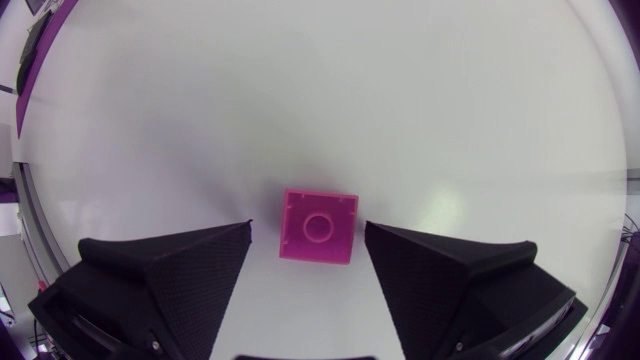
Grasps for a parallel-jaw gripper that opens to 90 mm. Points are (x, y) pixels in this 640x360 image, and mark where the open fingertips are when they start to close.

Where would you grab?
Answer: [[263, 217], [373, 229]]

